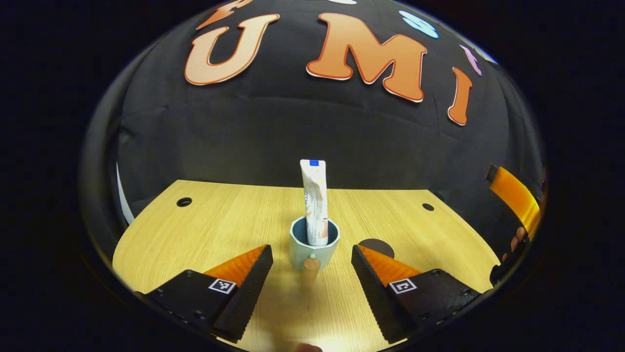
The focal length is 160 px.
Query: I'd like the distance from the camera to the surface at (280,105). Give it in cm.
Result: about 37.8 centimeters
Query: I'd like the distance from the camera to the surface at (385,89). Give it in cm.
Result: about 35.5 centimeters
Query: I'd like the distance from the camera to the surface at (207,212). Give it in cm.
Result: about 37.8 centimeters
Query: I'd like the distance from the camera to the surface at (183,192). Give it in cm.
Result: about 42.7 centimeters
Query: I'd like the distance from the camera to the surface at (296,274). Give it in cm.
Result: about 25.2 centimeters
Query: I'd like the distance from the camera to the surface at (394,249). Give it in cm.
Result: about 31.2 centimeters
